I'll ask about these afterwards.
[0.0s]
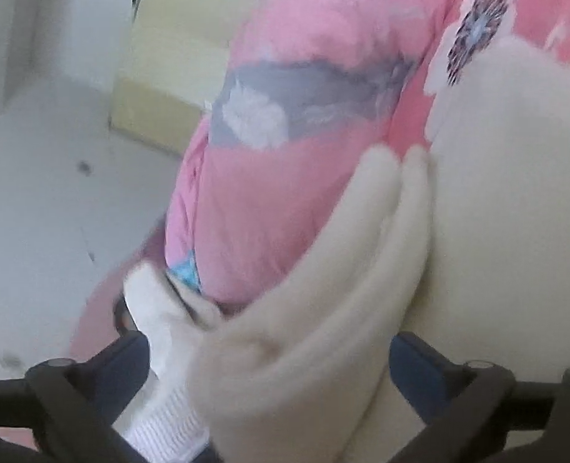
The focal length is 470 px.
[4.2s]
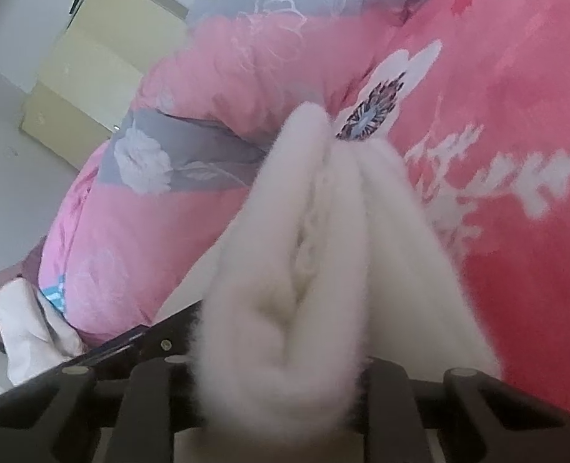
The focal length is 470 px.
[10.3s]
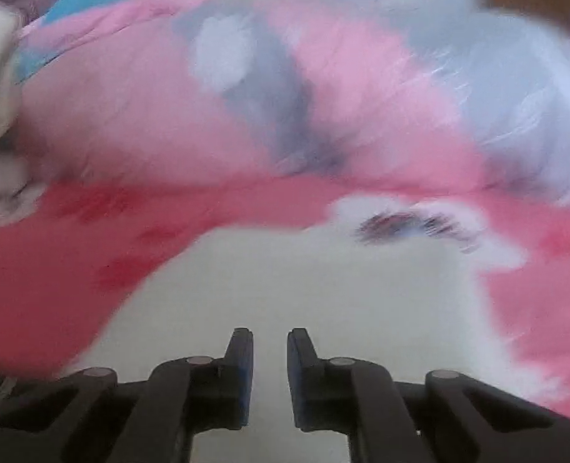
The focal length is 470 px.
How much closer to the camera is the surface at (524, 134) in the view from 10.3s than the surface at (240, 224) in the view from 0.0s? 0.6 ft
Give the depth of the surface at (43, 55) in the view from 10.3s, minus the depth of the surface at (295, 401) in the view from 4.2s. 1.7 ft
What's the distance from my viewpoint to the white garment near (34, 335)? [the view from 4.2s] 2.4 ft
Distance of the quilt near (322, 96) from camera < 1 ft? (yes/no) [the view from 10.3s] no
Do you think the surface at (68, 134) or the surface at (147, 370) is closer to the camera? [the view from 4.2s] the surface at (147, 370)
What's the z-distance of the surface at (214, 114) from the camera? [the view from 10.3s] 2.0 ft
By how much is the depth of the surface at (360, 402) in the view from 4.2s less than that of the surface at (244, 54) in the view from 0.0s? 1.8 ft
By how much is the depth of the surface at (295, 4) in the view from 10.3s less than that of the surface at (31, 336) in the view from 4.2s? 0.4 ft
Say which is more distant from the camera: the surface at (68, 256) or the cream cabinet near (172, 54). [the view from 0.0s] the cream cabinet near (172, 54)
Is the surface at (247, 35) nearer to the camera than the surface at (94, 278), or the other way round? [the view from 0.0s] the surface at (247, 35)
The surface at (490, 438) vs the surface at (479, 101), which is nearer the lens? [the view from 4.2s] the surface at (490, 438)
